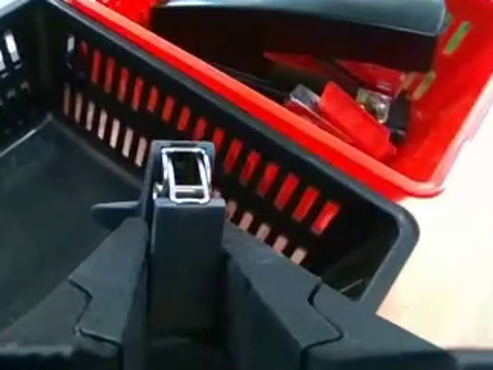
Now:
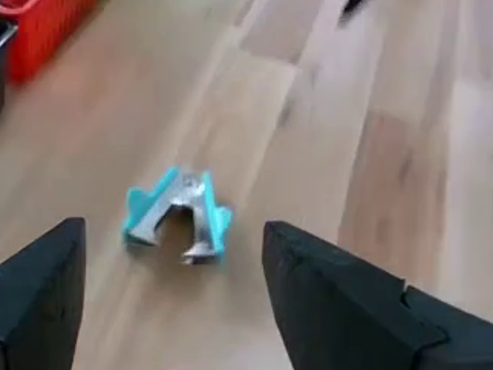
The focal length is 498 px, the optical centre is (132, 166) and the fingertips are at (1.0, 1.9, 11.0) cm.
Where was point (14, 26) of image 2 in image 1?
[414, 227]
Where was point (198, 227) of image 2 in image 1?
out of view
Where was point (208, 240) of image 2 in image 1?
out of view
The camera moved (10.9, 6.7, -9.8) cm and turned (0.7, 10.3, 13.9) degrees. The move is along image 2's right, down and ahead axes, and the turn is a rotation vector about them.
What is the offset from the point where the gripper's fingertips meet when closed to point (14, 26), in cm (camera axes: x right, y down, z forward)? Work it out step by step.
Match in image 1: (414, 227)
Lens distortion: small
Corrected for the turn = (414, 227) rotated by (-0.7, -10.3, -13.9) degrees = (313, 174)
Disparity in x = 313 − 14 = 299 px
Pixels from centre = 313 − 132 = 181 px
Depth = (focal length × move right − pixels from centre × move ahead) ÷ disparity = (498 × 10.9 − 181 × (-9.8)) ÷ 299 = (5428.2 − (-1773.8)) ÷ 299 = 7202 ÷ 299 = 24.1 cm
Right of the camera = (x − centre x) × depth ÷ focal length = (14 − 132) × 24.1 ÷ 498 = -5.7 cm
Down from the camera = (y − centre y) × depth ÷ focal length = (26 − 166) × 24.1 ÷ 498 = -6.8 cm
Offset = (right, down, depth) − fingertips = (-5.7, -6.8, 24.1) − (1.0, 1.9, 11.0) = (-6.7, -8.7, 13.1) cm
Between the fingers? no
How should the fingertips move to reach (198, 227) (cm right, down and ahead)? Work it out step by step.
Match in image 1: out of view, so can't triangulate
Estimated depth ≈ 21.6 cm
Right of the camera = (x − centre x) × depth ÷ focal length = (198 − 132) × 21.6 ÷ 498 = 2.9 cm
Down from the camera = (y − centre y) × depth ÷ focal length = (227 − 166) × 21.6 ÷ 498 = 2.6 cm
Offset = (right, down, depth) − fingertips = (2.9, 2.6, 21.6) − (1.0, 1.9, 11.0) = (1.9, 0.7, 10.6) cm
Between the fingers? no
